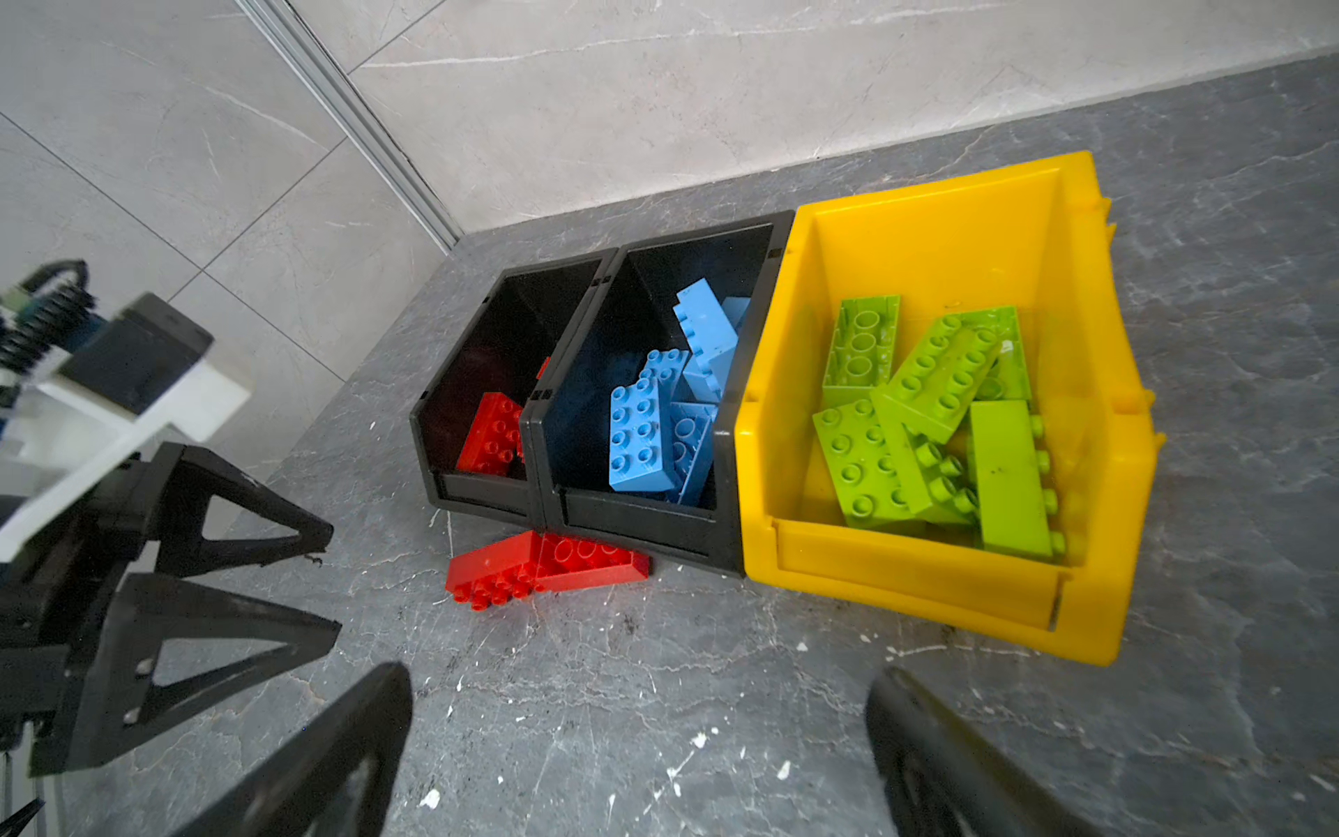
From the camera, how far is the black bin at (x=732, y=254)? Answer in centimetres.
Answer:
The camera is separated from the black bin at (x=732, y=254) by 28.6cm.
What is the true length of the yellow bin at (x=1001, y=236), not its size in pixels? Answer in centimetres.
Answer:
The real-world length of the yellow bin at (x=1001, y=236) comes to approximately 18.6cm.
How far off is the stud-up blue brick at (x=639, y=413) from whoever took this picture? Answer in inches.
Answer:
From the lens, the stud-up blue brick at (x=639, y=413) is about 10.5in away.
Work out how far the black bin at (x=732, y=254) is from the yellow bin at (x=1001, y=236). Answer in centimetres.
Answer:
Measured in 3D, the distance from the black bin at (x=732, y=254) to the yellow bin at (x=1001, y=236) is 13.3cm.
